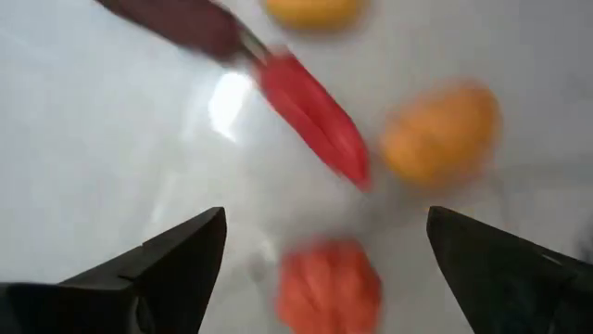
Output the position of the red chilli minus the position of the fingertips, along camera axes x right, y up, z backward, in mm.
(-1, 60, -125)
